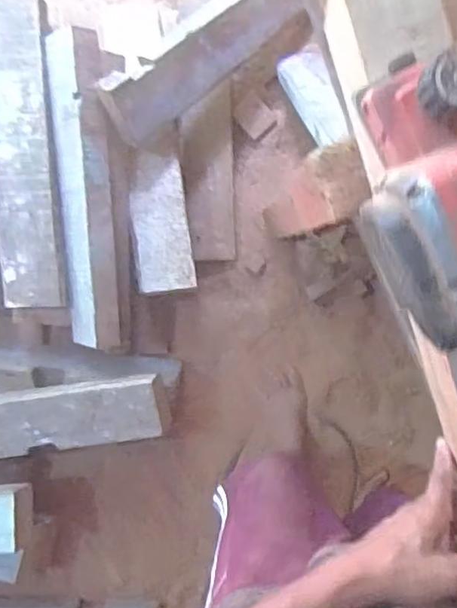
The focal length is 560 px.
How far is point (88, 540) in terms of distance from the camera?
3.985 ft

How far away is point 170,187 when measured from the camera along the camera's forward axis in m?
1.132

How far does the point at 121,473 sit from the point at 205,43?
0.871 metres

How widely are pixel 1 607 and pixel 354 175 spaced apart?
117.4 cm

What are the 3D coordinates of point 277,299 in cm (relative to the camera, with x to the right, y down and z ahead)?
(11.4, -0.4, 123.9)

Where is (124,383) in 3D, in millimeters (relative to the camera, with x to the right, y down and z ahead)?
(-184, 155, 1074)

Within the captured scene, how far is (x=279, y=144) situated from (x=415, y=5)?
0.803 m

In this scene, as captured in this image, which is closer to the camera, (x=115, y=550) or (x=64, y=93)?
(x=64, y=93)

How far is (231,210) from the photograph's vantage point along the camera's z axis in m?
1.214

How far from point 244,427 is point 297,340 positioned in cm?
23.0

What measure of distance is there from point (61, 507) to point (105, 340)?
1.296 feet

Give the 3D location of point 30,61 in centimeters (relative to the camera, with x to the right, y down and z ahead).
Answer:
(-32.4, -40.5, 107.7)

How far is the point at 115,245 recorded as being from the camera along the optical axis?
1.109 metres

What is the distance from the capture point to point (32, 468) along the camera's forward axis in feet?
3.866

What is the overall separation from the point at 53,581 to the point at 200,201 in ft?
2.792

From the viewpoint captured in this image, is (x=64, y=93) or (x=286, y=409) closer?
(x=64, y=93)

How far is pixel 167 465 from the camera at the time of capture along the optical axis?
1246 millimetres

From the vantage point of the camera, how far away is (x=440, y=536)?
0.408 metres

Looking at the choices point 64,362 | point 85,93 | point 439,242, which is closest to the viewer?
point 439,242

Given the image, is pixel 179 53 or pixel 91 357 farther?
pixel 91 357

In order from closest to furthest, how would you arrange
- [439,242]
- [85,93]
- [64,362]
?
[439,242], [85,93], [64,362]

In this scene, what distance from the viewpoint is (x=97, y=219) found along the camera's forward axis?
108.3cm

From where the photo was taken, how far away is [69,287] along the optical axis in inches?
44.10
